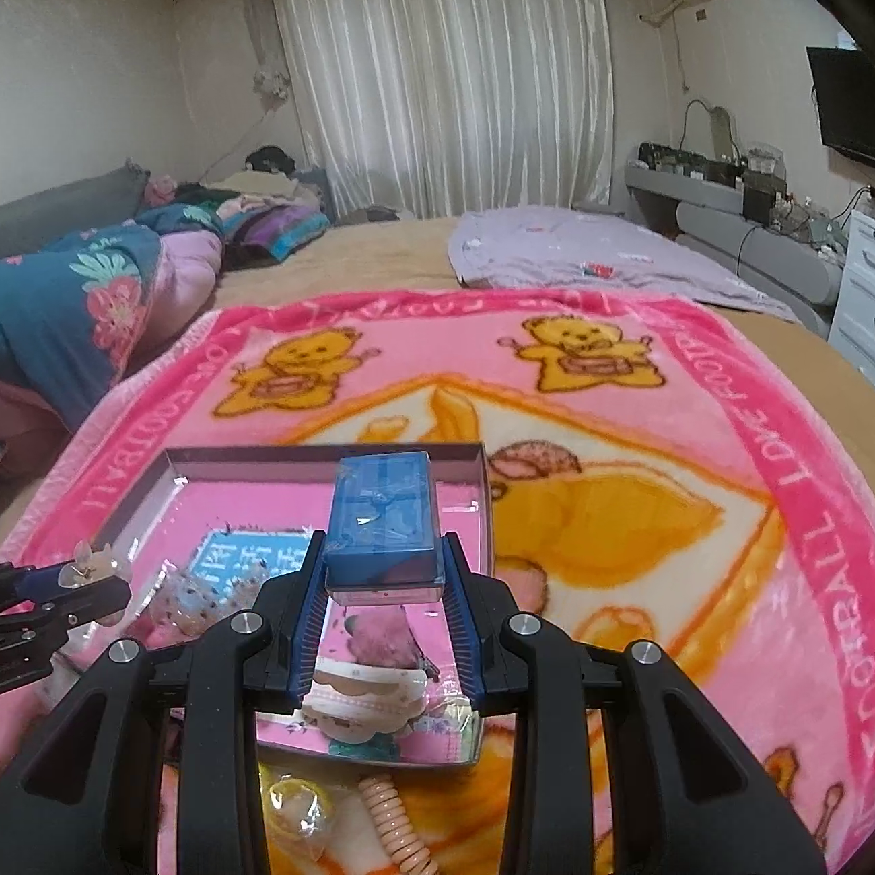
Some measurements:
How wide is the blue rectangular case, so I know how far to open the claw in inches? Digits only.
1.1
How far does the blue rectangular case lie from the point of view of this shot in inches? Digits only.
4.1
